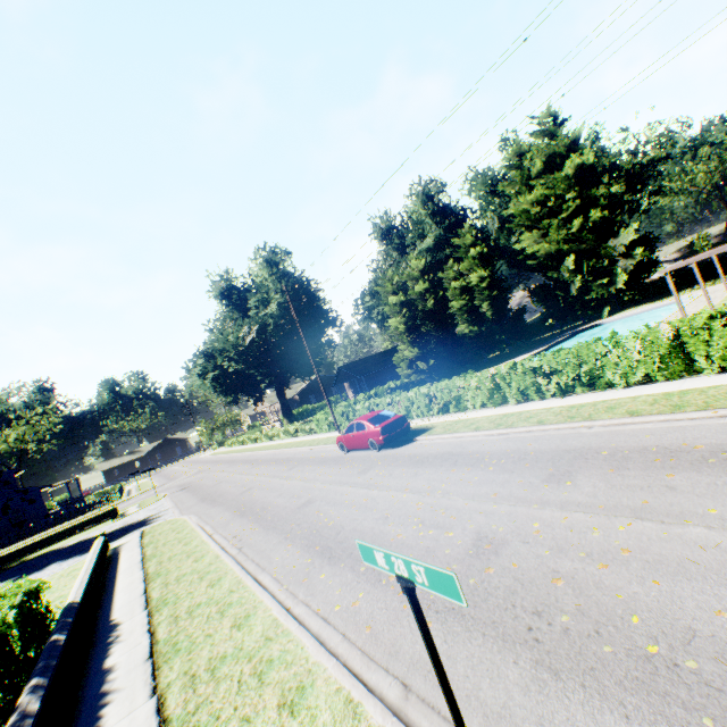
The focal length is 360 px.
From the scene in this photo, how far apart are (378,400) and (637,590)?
771 inches

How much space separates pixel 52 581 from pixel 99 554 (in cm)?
394

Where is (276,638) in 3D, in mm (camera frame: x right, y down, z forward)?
(-1398, 4431, 5848)

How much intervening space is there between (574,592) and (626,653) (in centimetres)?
100

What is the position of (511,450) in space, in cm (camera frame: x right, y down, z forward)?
(432, 253, 1060)

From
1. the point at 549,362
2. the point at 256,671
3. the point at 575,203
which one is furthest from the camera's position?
the point at 575,203

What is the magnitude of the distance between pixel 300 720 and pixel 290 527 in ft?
23.6

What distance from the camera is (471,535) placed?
22.6 ft

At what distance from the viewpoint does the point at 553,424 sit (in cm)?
1115

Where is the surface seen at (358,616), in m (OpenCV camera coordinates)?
(-0.08, 4.06, 5.84)

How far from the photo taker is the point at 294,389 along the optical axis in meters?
69.9

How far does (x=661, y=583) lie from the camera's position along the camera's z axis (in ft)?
14.2

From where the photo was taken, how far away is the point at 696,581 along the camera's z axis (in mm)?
4180

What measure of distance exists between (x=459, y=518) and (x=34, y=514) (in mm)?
55299

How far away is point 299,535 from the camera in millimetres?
10234

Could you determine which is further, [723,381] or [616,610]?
[723,381]

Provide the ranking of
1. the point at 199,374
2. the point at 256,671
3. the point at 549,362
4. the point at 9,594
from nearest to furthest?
the point at 256,671, the point at 9,594, the point at 549,362, the point at 199,374

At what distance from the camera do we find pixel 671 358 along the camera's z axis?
10922 millimetres

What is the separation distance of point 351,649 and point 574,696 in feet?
9.56

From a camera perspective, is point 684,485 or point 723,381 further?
point 723,381

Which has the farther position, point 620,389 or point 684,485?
point 620,389

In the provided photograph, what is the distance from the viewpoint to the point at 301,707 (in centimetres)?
438

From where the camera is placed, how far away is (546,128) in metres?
42.9
